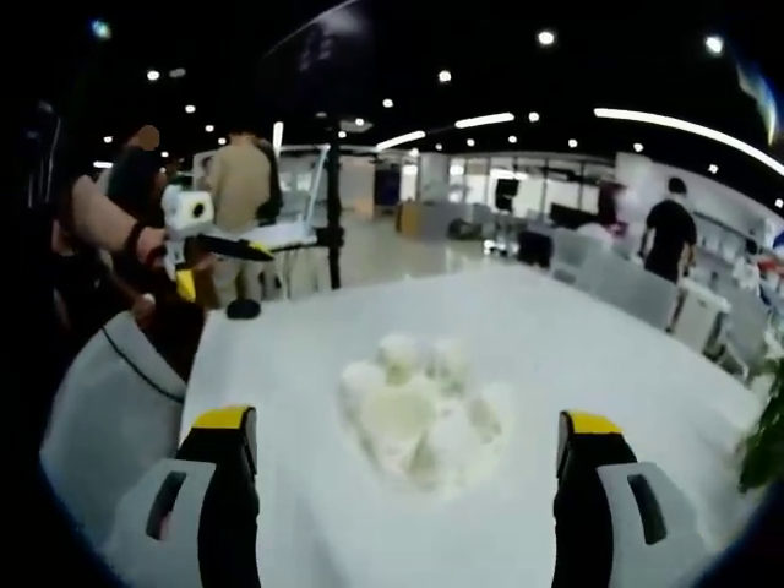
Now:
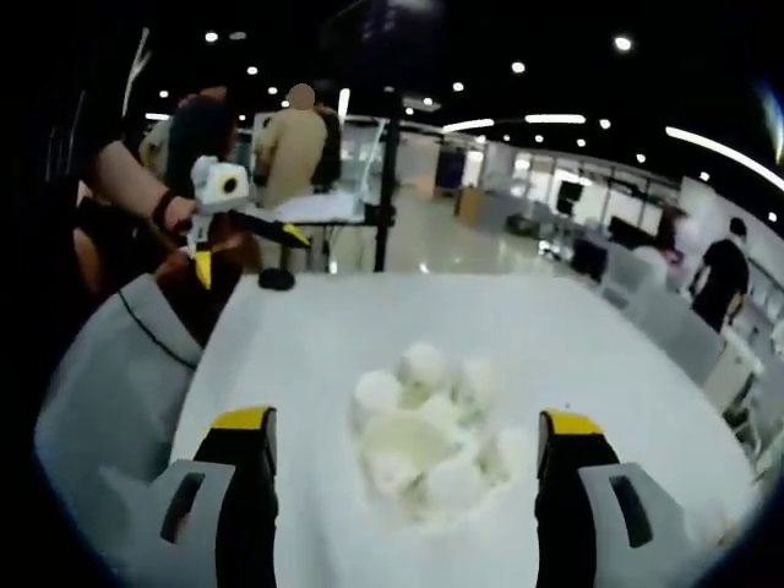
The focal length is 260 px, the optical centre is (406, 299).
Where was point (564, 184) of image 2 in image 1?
[500, 182]
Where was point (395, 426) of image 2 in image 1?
[386, 402]
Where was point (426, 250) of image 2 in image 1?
[375, 269]
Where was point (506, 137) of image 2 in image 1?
[438, 146]
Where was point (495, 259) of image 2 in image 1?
[443, 265]
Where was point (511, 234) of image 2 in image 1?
[455, 240]
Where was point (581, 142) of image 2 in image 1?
[512, 139]
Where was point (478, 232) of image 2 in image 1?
[422, 243]
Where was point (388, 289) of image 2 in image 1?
[352, 299]
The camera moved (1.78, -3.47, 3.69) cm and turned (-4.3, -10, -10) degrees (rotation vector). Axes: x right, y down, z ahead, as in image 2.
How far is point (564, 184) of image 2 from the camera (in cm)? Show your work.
Match in image 1: (500, 182)
Lens distortion: too large to triangulate
Depth by eye ≈ 370.5 cm
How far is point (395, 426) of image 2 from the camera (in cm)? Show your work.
Match in image 1: (386, 402)
Lens distortion: too large to triangulate
Depth by eye ≈ 22.3 cm
